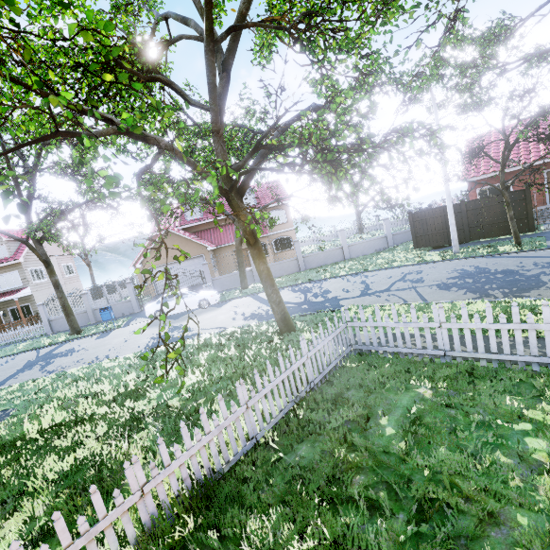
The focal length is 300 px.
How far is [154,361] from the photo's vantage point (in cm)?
1015

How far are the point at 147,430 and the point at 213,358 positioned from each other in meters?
3.15

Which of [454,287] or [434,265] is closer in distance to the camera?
[454,287]

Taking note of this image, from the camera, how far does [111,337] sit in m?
16.5

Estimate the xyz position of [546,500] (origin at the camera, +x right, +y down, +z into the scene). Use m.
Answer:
(2.62, 2.18, 2.92)

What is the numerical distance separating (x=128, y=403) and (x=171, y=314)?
11.4m

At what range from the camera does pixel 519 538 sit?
2.61m

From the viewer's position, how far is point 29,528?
4.09 metres

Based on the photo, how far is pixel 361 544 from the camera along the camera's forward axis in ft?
9.41

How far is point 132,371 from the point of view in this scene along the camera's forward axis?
9.12 m

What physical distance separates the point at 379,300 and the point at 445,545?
935 centimetres

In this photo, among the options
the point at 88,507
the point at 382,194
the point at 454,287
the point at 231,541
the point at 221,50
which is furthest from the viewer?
the point at 454,287

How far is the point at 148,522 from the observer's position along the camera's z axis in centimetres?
337

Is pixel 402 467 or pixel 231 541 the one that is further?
pixel 402 467

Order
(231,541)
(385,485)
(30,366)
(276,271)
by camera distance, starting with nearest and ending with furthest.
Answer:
(231,541) → (385,485) → (30,366) → (276,271)

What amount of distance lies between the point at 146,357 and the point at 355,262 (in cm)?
1929

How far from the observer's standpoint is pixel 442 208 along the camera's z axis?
62.5 feet

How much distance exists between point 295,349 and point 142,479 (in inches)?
199

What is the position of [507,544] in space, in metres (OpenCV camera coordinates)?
(2.06, 2.40, 2.66)

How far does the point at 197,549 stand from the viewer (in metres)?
3.15

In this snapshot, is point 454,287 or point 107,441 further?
point 454,287

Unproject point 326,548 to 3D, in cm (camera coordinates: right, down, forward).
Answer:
(50, 268, 290)

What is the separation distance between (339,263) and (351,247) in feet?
6.61
